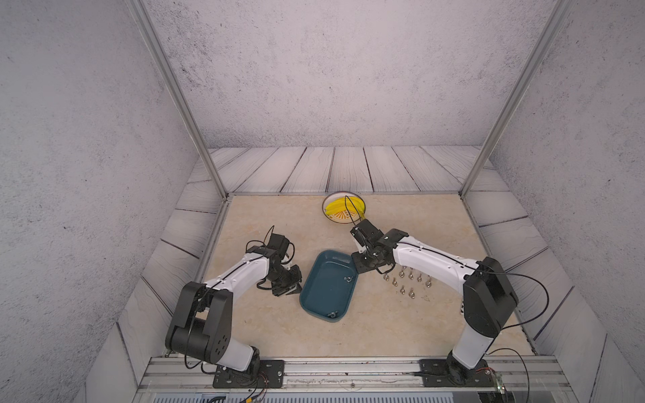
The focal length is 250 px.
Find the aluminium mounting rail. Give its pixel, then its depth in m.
(301, 373), 0.761 m
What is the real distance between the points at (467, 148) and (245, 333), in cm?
112.5
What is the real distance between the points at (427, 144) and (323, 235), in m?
0.586
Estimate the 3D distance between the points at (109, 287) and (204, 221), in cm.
46.4
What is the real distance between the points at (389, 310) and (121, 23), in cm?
114.8
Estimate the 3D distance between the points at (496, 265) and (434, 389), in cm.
46.9
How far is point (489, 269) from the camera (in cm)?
48.0
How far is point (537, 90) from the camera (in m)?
0.823
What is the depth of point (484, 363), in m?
0.758
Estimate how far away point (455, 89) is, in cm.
90.0
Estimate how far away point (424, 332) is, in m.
0.825
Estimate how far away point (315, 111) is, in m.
0.969
